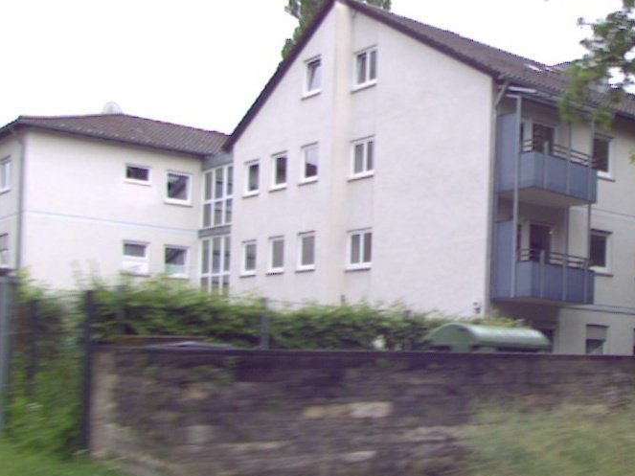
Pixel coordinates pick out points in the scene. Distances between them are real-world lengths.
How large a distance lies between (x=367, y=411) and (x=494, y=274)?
16194 mm

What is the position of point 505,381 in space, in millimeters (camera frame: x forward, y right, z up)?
(10438, 2106, -1544)

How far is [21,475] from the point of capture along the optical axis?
29.8 feet

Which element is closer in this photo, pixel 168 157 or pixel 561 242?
pixel 561 242

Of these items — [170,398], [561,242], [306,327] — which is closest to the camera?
[170,398]

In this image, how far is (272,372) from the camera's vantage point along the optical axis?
28.9ft

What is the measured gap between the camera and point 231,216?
35750 millimetres

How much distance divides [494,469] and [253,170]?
33875mm

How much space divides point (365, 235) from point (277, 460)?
70.7ft

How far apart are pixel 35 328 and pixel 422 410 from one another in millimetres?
5532

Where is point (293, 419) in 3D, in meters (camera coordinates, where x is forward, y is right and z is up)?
(8.90, -0.22, -1.64)

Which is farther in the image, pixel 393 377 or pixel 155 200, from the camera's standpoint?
pixel 155 200

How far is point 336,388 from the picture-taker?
361 inches

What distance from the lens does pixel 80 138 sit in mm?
36023

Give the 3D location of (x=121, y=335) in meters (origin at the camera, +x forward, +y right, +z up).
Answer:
(11.21, -2.23, -1.10)

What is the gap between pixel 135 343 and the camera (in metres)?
10.3

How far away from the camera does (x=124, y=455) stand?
9.47 metres

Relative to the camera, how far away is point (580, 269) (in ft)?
82.9

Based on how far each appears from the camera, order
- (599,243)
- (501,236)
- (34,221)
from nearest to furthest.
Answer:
(501,236), (599,243), (34,221)

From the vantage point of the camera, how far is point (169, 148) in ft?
124

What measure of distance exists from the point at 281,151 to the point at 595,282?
11.9 metres

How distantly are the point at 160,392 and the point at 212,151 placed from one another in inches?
1178

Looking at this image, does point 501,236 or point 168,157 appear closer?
point 501,236
